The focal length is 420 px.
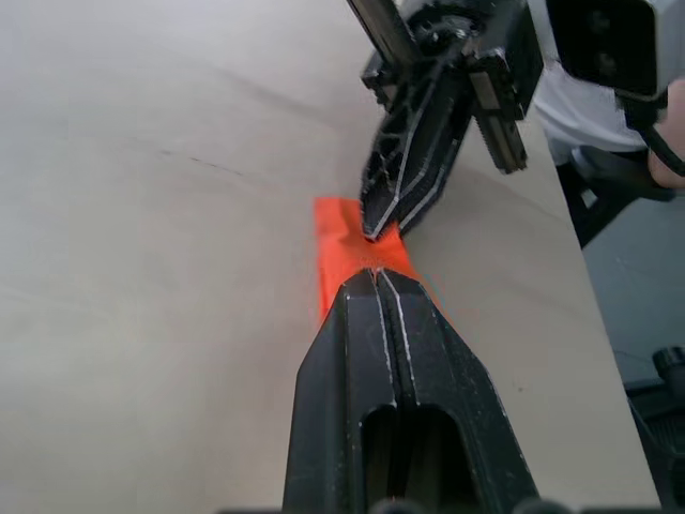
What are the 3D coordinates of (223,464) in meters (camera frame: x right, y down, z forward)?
(-0.030, 0.053, 0.104)

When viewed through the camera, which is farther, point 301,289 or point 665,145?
point 665,145

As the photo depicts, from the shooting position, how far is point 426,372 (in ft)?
0.202

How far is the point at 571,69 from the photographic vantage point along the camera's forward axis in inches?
6.38

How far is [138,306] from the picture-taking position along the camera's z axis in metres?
0.123

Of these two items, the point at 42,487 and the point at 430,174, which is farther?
the point at 430,174

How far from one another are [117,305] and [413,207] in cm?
10.3

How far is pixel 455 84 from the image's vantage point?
0.515ft

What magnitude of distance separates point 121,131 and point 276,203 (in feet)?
0.227

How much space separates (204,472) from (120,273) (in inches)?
2.51

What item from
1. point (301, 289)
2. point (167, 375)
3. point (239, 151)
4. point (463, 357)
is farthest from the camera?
point (239, 151)

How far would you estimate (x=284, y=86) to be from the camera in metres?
0.229

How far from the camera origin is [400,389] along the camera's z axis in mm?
60

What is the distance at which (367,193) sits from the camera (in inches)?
6.29

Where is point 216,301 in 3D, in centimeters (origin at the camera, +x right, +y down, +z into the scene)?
(-3.9, 1.5, 13.2)

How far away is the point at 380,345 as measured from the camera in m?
0.065

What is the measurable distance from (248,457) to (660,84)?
184mm

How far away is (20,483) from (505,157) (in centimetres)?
19.5

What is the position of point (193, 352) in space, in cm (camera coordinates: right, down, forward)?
(-4.2, 2.8, 11.9)

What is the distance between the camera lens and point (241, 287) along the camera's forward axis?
0.138 m

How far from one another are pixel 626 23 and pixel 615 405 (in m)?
0.136

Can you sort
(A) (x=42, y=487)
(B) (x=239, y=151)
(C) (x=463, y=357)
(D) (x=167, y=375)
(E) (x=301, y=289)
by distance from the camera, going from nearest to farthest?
(C) (x=463, y=357), (A) (x=42, y=487), (D) (x=167, y=375), (E) (x=301, y=289), (B) (x=239, y=151)
